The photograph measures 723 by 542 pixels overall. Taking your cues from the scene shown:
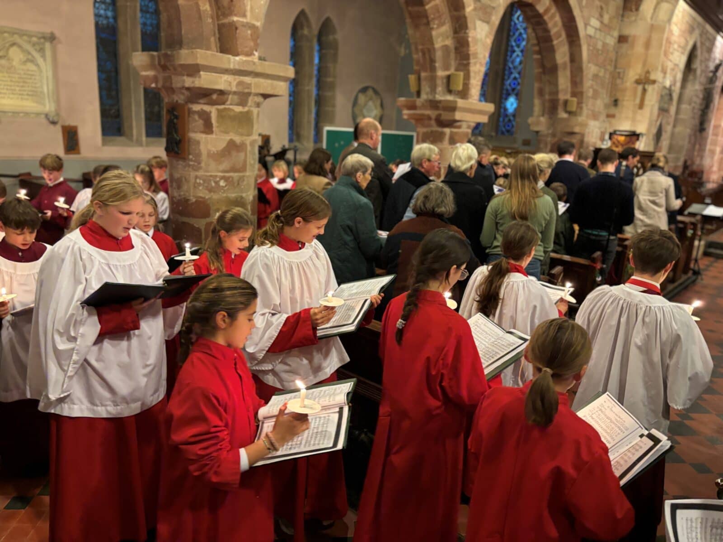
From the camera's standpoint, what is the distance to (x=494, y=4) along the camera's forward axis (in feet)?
27.3

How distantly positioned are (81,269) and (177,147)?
293 cm

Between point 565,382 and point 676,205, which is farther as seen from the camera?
point 676,205

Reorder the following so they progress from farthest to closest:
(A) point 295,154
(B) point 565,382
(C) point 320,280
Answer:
(A) point 295,154
(C) point 320,280
(B) point 565,382

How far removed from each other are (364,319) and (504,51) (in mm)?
15710

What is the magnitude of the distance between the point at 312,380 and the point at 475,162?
290cm

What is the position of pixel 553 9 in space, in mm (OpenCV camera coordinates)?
(3569, -4872, 10078)

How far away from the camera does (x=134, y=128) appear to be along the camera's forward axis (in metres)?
10.7

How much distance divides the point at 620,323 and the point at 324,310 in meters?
1.54

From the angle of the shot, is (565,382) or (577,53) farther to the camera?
(577,53)

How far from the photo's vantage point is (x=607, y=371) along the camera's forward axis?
2859mm

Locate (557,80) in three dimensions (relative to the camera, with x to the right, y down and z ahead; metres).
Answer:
(4.03, -3.91, 11.12)

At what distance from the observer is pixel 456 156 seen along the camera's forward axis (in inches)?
186

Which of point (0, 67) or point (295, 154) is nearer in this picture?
point (0, 67)

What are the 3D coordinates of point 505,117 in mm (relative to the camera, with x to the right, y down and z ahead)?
(4409, -4699, 16594)

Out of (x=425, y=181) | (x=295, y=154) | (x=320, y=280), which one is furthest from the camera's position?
(x=295, y=154)

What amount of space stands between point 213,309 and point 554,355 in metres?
1.16

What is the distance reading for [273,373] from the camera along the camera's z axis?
263cm

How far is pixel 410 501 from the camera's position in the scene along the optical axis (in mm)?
2369

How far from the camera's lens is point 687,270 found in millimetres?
9359

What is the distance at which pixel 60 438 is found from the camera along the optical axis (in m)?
2.43

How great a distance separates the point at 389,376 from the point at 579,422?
0.86 metres

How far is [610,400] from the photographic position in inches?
88.0
